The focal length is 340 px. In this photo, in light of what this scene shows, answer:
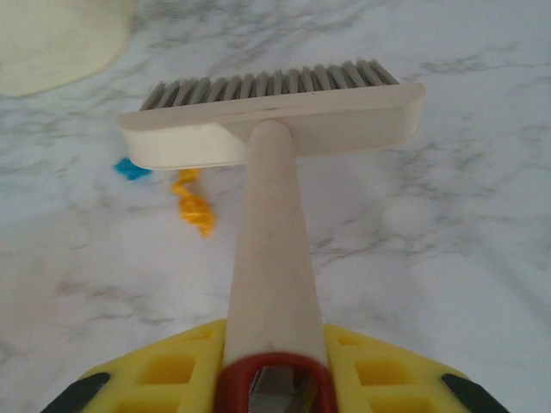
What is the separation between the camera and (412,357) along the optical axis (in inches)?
2.82

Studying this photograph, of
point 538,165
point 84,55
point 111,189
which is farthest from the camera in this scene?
point 84,55

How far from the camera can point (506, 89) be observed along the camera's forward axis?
273mm

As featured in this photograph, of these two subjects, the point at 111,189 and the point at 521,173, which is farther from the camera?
the point at 111,189

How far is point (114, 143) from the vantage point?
13.84 inches

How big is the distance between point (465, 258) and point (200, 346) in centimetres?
23.0

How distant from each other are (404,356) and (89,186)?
35.2 cm

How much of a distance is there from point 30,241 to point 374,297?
13.25 inches

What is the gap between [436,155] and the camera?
10.69 inches

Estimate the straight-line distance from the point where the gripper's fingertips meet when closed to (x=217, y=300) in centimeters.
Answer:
19.7

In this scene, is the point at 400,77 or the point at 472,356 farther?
the point at 400,77

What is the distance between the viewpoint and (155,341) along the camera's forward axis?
28.2 centimetres

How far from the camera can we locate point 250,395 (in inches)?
2.79

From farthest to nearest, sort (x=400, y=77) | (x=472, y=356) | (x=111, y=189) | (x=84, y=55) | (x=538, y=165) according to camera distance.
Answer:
(x=84, y=55)
(x=111, y=189)
(x=400, y=77)
(x=538, y=165)
(x=472, y=356)

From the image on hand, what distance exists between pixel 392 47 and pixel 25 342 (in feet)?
1.42

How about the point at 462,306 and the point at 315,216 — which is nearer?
the point at 462,306

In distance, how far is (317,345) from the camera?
0.07 meters

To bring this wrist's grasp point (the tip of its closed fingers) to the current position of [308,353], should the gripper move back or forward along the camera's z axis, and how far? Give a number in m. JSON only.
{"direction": "back", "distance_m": 0.021}

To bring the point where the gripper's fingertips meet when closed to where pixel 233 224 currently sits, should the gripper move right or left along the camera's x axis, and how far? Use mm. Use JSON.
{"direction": "left", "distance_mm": 37}

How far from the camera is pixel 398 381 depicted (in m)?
0.07

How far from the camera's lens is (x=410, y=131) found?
0.17 metres

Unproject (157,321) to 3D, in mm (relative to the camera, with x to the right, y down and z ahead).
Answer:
(-100, 95, 286)

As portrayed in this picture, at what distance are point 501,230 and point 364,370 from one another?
0.748 feet

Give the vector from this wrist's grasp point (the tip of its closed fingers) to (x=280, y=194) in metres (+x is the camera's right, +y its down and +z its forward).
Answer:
(0.001, -0.041, 0.020)

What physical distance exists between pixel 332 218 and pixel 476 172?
0.380 feet

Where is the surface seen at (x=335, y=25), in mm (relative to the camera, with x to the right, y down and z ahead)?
(59, -180, 329)

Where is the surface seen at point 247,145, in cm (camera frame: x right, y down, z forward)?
(-1.4, -3.1, 16.6)
